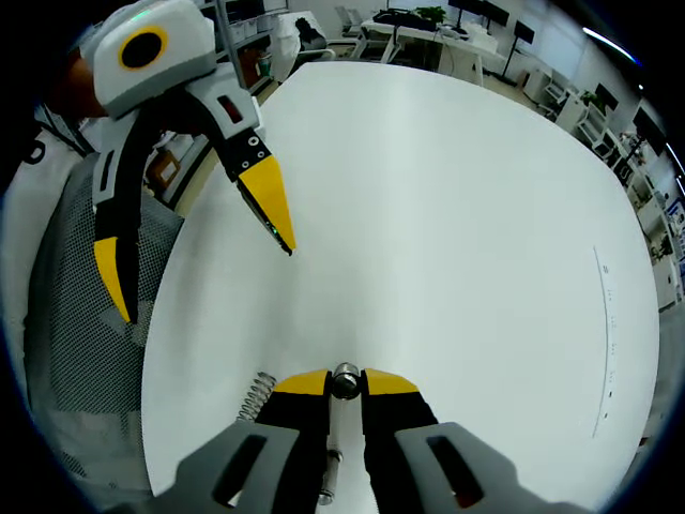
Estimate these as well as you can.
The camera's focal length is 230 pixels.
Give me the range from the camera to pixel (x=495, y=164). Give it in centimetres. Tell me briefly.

Approximately 23.8 cm.

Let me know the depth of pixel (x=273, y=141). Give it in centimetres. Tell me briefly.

That's 25.4 cm.

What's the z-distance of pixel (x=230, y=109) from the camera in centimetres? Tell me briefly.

Roughly 9.3 cm from the viewpoint.

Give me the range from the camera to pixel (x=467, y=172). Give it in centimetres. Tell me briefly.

It's about 22.8 cm away.

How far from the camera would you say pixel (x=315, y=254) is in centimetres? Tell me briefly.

It's about 18.9 cm away.

